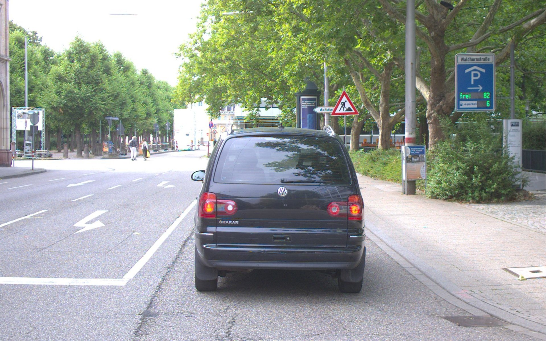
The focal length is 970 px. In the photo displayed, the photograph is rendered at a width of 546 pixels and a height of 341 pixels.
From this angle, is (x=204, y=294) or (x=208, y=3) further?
(x=208, y=3)

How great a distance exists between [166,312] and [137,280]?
6.60 feet

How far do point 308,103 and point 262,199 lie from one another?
5142cm

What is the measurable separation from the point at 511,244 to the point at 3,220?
9.47 m

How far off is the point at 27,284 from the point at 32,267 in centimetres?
142

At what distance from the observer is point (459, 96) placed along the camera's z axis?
1122 inches

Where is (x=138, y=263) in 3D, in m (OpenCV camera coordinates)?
(-1.71, 1.24, 12.59)

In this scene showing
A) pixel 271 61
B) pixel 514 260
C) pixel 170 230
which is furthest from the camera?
pixel 271 61

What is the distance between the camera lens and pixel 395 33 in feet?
96.7

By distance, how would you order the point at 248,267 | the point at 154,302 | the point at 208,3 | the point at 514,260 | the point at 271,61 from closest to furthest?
the point at 248,267 < the point at 154,302 < the point at 514,260 < the point at 271,61 < the point at 208,3

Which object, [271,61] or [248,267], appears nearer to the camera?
[248,267]

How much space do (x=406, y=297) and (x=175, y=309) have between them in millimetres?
2546

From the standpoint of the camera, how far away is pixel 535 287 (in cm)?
1076

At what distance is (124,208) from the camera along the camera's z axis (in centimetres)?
2151

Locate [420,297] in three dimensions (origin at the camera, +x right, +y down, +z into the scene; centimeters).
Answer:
(158, 136, 1030)

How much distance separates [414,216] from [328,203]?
421 inches

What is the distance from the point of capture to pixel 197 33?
62.2 metres

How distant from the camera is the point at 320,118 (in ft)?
198

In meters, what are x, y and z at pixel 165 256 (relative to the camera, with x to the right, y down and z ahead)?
(-1.44, 1.22, 13.36)

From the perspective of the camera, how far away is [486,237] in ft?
51.4

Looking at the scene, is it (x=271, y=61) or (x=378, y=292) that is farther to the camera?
(x=271, y=61)

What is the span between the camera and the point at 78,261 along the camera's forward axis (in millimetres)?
12665

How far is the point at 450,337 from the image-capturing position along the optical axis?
8.25 m
